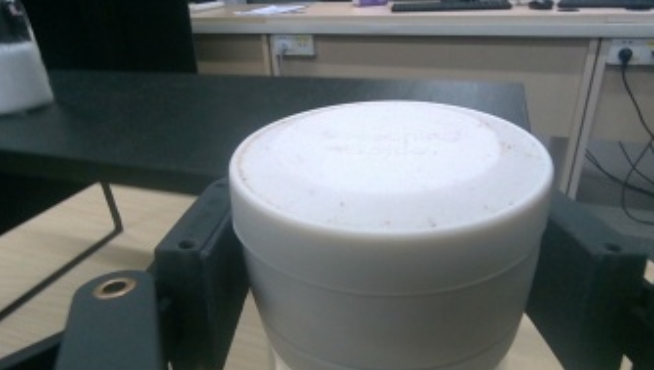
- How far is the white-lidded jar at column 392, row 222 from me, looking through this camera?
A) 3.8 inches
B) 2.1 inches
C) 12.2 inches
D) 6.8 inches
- B)
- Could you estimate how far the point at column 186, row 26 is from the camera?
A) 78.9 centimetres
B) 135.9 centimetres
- B)
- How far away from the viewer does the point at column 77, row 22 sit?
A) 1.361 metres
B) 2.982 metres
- A)
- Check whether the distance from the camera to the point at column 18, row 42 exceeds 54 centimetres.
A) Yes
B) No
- B)
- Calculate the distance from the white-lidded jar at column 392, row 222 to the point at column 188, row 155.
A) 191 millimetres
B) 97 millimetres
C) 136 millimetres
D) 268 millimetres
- A)
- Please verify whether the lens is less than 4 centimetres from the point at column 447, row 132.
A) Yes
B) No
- B)
